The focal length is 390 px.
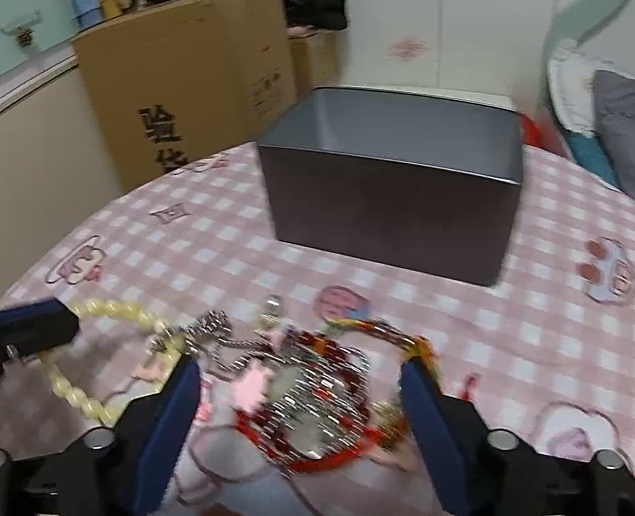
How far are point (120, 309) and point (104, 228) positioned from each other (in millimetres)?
125

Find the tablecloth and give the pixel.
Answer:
(586, 359)

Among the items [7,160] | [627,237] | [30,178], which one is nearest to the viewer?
[627,237]

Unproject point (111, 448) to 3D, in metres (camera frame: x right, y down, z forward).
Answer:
(-0.042, 0.040, 0.066)

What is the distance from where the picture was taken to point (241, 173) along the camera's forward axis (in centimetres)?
31.1

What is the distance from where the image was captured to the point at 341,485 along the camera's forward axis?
13.6 centimetres

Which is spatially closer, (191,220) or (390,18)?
(191,220)

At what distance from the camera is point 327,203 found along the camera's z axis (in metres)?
0.210

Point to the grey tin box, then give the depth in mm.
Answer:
(392, 206), 194 mm

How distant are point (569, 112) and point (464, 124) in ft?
3.382

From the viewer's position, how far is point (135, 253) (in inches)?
9.87

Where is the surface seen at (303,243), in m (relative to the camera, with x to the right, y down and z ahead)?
(-0.008, -0.009, 0.239)

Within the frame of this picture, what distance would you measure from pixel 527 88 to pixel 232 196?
1.309 m

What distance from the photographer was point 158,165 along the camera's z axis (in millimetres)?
930

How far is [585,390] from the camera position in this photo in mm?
149

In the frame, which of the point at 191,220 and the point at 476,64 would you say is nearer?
the point at 191,220

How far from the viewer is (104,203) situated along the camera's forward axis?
3.216 ft

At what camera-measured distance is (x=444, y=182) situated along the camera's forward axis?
0.172 m

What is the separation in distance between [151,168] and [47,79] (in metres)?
0.377
